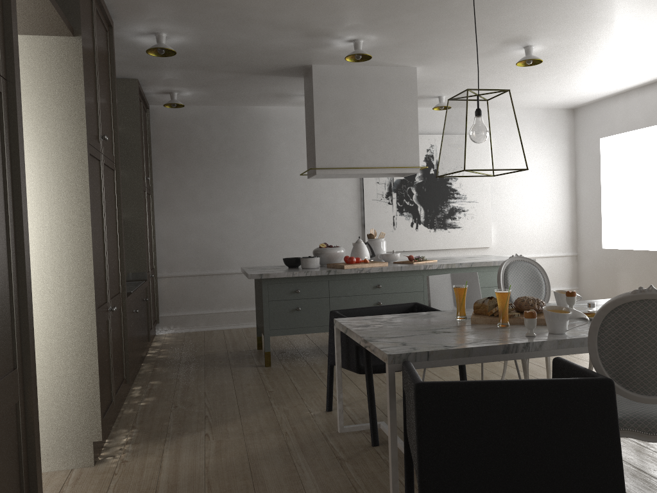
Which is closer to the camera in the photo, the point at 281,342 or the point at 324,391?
the point at 324,391

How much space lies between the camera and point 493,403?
162 centimetres

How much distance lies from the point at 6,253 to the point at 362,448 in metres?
1.80

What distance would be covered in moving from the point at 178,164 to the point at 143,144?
2.13 ft

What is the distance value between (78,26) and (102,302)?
1.33 meters

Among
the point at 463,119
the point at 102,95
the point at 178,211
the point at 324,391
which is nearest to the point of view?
the point at 463,119

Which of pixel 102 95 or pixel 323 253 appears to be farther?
pixel 323 253

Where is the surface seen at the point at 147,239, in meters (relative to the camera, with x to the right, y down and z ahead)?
(-1.70, -0.06, 5.36)

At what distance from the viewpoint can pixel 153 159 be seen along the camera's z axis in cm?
590

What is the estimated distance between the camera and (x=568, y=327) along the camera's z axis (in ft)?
8.02

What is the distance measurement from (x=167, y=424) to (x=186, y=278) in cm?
302

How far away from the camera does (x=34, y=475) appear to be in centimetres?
162

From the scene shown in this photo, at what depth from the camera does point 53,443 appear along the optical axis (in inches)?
100

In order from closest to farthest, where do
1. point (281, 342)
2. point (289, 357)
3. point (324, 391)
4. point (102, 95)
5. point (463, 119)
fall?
point (463, 119), point (102, 95), point (324, 391), point (289, 357), point (281, 342)

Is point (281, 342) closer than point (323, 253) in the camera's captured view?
No

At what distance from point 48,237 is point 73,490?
3.54 ft

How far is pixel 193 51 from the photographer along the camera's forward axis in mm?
4171

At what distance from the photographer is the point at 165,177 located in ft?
19.5

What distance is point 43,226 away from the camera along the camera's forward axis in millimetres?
2519

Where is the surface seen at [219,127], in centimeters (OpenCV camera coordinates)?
(-115, -126, 604)

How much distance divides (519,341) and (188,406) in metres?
2.10

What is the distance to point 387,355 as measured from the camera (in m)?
2.05

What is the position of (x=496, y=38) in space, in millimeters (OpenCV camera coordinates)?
(1223, -1513, 4148)
